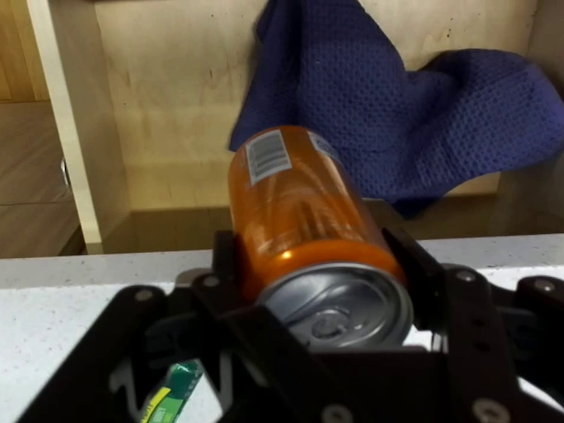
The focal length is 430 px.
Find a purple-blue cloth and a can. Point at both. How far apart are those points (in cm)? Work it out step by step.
Purple-blue cloth: pixel (361, 99), depth ≈ 30.8 cm
Can: pixel (301, 181), depth ≈ 16.3 cm
Difference in the image plane ≈ 9.6 cm
Depth difference = 30.8 - 16.3 = 14.5 cm
Straight-line distance = √(difference in the image plane² + depth difference²) = √(9.6² + 14.5²) = 17.4 cm
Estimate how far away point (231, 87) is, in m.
0.367
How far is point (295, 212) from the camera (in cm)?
14.8
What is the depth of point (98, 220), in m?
0.328
